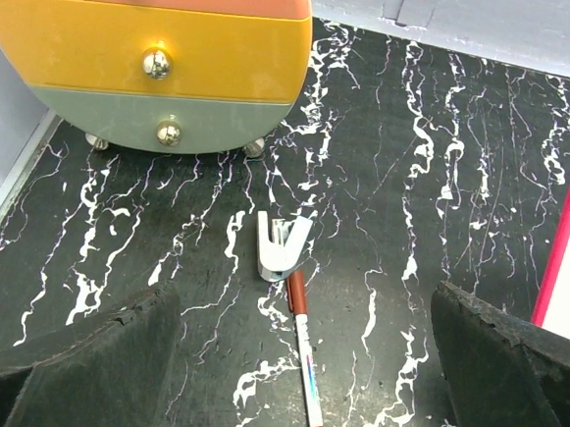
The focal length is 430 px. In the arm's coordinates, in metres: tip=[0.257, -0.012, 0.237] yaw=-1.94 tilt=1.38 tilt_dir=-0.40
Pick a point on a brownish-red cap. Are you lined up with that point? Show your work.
Brownish-red cap: at (296, 301)
Where the gripper would land if lowered vertically: (263, 392)
Error right in the picture ≈ 0.026 m
Error up in the picture ≈ 0.078 m
Picture right, in the arm's axes = (cos(yaw), sin(yaw)) = (cos(-1.94), sin(-1.94)) = (-0.361, -0.933)
Picture up, in the arm's axes = (-sin(yaw), cos(yaw)) = (0.933, -0.361)
Move = error right × picture right + error up × picture up = 0.026 × (-0.361, -0.933) + 0.078 × (0.933, -0.361) = (0.063, -0.052) m
Target = tip + move = (0.257, -0.012) + (0.063, -0.052) = (0.320, -0.064) m
Length of the move = √(0.063² + (-0.052)²) = 0.082 m
Lined up (within 0.02 m)? 0.082 ≥ 0.02, so no
